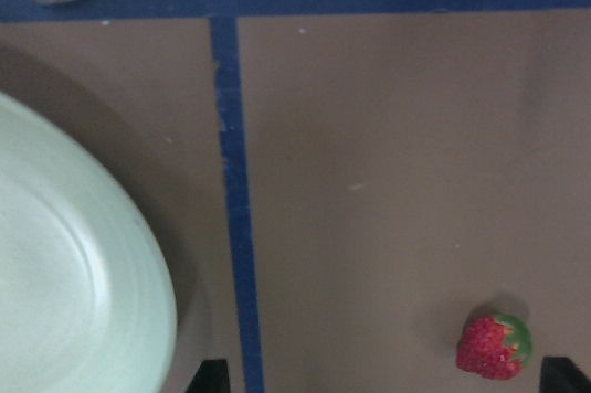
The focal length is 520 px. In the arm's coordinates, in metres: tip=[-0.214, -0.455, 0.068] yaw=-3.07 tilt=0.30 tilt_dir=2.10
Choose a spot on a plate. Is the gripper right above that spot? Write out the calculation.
Plate: at (80, 322)
Spot straight below the gripper: (348, 247)
Gap right in the image ≈ -0.119 m
Gap up in the image ≈ -0.023 m
Image right, in the arm's axes = (cos(yaw), sin(yaw)) = (cos(-3.07), sin(-3.07)) = (-0.997, -0.072)
Image up, in the arm's axes = (-sin(yaw), cos(yaw)) = (0.072, -0.997)
Move = gap right · image right + gap up · image up = -0.119 · (-0.997, -0.072) + (-0.023) · (0.072, -0.997) = (0.117, 0.031) m
Target = tip + move = (-0.214, -0.455) + (0.117, 0.031) = (-0.097, -0.424) m
Length of the move = √(0.117² + 0.031²) = 0.121 m
Lined up (within 0.02 m)? 0.121 ≥ 0.02, so no
